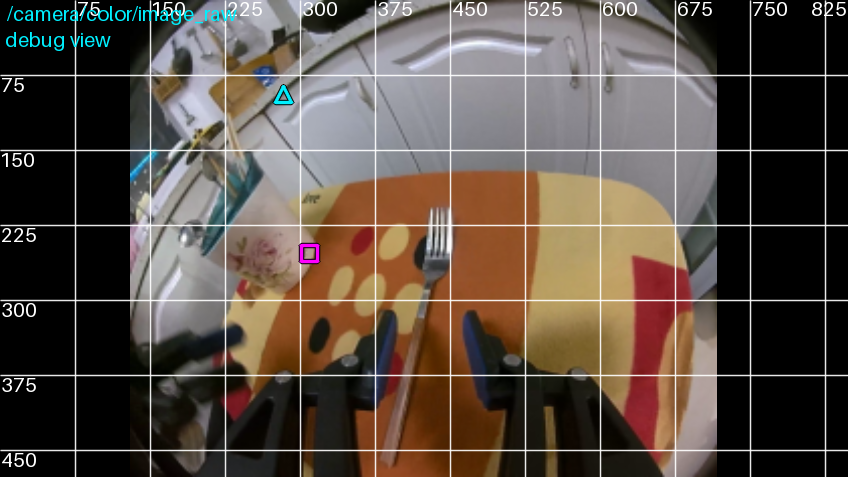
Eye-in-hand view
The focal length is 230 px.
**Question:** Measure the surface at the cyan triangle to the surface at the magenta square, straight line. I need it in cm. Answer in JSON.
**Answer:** {"value_cm": 59.0}

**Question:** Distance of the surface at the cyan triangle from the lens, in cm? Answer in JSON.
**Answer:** {"value_cm": 43.3}

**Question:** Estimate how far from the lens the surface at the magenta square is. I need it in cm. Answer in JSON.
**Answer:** {"value_cm": 24.5}

